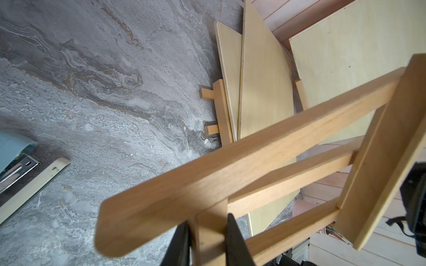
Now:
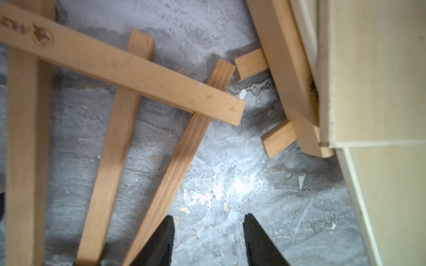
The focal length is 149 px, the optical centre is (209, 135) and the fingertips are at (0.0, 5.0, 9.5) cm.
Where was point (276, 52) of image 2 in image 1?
[223, 129]
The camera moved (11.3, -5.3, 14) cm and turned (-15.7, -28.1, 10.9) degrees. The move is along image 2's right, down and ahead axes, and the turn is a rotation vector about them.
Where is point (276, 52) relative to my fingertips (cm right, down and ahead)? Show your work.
Same point in image 1: (223, 129)
Lens distortion: small
Without the rotation = (223, 129) rotated by (15.7, 28.1, -10.9) degrees = (305, 69)
Parallax in x = 305 − 276 = 29 px
Pixels from centre = 305 − 209 = 96 px
Depth = (focal length × move right − pixels from centre × move ahead) ÷ parallax = (149 × 11.3 − 96 × 14) ÷ 29 = (1683.7 − 1344) ÷ 29 = 339.7 ÷ 29 = 11.7 cm
Right of the camera ≈ 5.3 cm
Down from the camera ≈ -6.1 cm
Offset = (right, down, depth) − fingertips = (5.3, -6.1, 11.7) − (0.0, 5.0, 9.5) = (5.3, -11.1, 2.2) cm
Between the fingers? no
